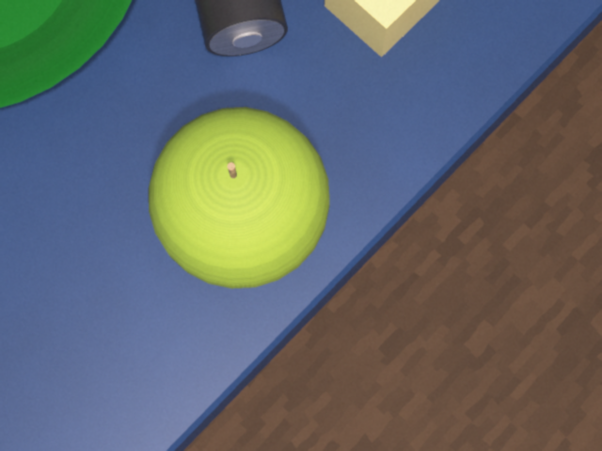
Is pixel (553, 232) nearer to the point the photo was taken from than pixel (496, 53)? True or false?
false
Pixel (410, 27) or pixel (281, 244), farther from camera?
pixel (410, 27)
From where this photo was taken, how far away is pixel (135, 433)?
38.1cm
